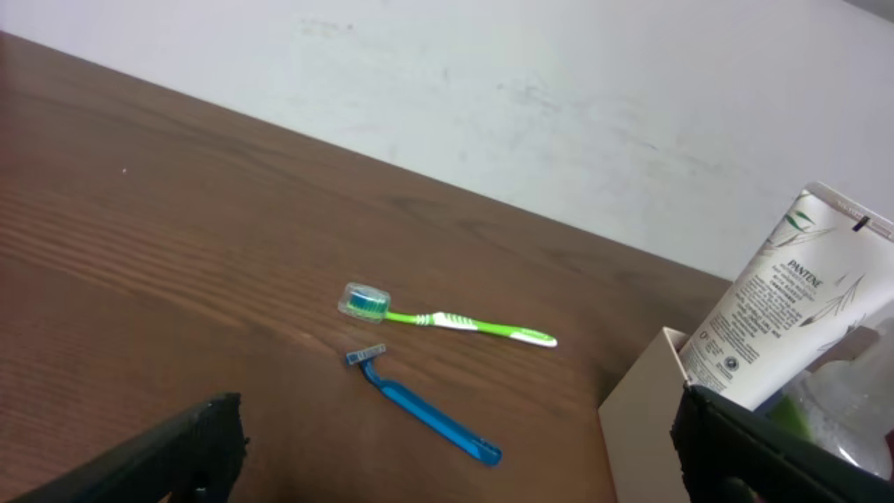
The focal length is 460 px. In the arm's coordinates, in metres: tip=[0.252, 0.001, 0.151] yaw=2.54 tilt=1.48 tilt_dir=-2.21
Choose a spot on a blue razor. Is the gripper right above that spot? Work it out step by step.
Blue razor: at (470, 442)
Going straight down, the gripper lands: below the picture
Error right in the picture ≈ 0.070 m
Error up in the picture ≈ 0.114 m
Picture right, in the arm's axes = (cos(yaw), sin(yaw)) = (cos(2.54), sin(2.54)) = (-0.824, 0.566)
Picture up, in the arm's axes = (-sin(yaw), cos(yaw)) = (-0.566, -0.824)
Move = error right × picture right + error up × picture up = 0.070 × (-0.824, 0.566) + 0.114 × (-0.566, -0.824) = (-0.122, -0.054) m
Goal = tip + move = (0.252, 0.001) + (-0.122, -0.054) = (0.130, -0.053) m
Length of the move = √((-0.122)² + (-0.054)²) = 0.133 m
Lined up (within 0.02 m)? 0.133 ≥ 0.02, so no
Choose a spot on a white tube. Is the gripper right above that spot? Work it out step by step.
White tube: at (815, 281)
Going straight down, the gripper lands: below the picture
Error right in the picture ≈ 0.193 m
Error up in the picture ≈ 0.125 m
Picture right, in the arm's axes = (cos(yaw), sin(yaw)) = (cos(2.54), sin(2.54)) = (-0.824, 0.566)
Picture up, in the arm's axes = (-sin(yaw), cos(yaw)) = (-0.566, -0.824)
Move = error right × picture right + error up × picture up = 0.193 × (-0.824, 0.566) + 0.125 × (-0.566, -0.824) = (-0.230, 0.006) m
Goal = tip + move = (0.252, 0.001) + (-0.230, 0.006) = (0.022, 0.007) m
Length of the move = √((-0.230)² + 0.006²) = 0.230 m
Lined up (within 0.02 m)? 0.230 ≥ 0.02, so no
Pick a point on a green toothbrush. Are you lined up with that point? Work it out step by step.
Green toothbrush: at (365, 302)
Going straight down, the gripper lands: below the picture
Error right in the picture ≈ -0.014 m
Error up in the picture ≈ 0.206 m
Picture right, in the arm's axes = (cos(yaw), sin(yaw)) = (cos(2.54), sin(2.54)) = (-0.824, 0.566)
Picture up, in the arm's axes = (-sin(yaw), cos(yaw)) = (-0.566, -0.824)
Move = error right × picture right + error up × picture up = -0.014 × (-0.824, 0.566) + 0.206 × (-0.566, -0.824) = (-0.105, -0.178) m
Goal = tip + move = (0.252, 0.001) + (-0.105, -0.178) = (0.147, -0.177) m
Length of the move = √((-0.105)² + (-0.178)²) = 0.207 m
Lined up (within 0.02 m)? 0.207 ≥ 0.02, so no
